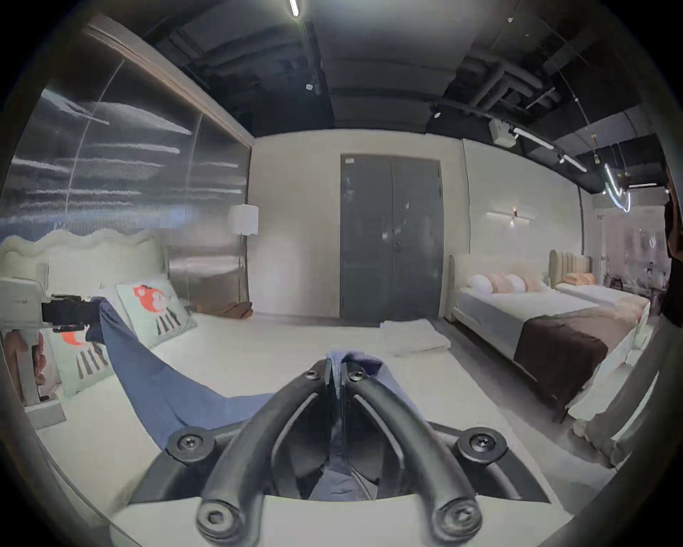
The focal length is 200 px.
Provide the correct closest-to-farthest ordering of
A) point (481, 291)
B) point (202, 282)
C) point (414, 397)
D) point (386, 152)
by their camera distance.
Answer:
point (414, 397) → point (202, 282) → point (481, 291) → point (386, 152)

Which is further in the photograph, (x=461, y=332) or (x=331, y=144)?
(x=331, y=144)

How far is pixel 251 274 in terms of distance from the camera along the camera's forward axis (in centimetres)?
277.9

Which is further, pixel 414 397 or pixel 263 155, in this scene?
pixel 263 155

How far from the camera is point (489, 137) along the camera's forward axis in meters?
2.31

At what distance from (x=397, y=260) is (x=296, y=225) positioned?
145.3 cm

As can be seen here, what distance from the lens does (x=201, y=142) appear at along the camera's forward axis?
1.51 m

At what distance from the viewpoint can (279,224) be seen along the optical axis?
105.60 inches

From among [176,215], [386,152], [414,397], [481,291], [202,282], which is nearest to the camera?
[414,397]

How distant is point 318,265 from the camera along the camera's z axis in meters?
2.72

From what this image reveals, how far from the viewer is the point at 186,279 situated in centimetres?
155.1

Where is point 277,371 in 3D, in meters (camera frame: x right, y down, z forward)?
(-0.248, 0.375, 0.703)

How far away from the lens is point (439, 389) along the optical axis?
0.58 m

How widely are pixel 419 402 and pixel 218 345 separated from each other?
91.3 cm

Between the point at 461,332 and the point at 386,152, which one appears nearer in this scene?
the point at 461,332

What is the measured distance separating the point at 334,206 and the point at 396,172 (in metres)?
1.00

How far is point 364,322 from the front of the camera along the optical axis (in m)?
2.67

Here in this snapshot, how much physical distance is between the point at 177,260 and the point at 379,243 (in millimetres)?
2339

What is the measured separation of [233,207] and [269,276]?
1.17 m

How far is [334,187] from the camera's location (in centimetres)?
259.0

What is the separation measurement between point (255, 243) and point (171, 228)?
4.622 ft

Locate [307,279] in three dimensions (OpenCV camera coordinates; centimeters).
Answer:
(-46.9, 6.3, 275.0)

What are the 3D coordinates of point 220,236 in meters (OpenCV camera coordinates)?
(-1.446, -0.453, 2.100)
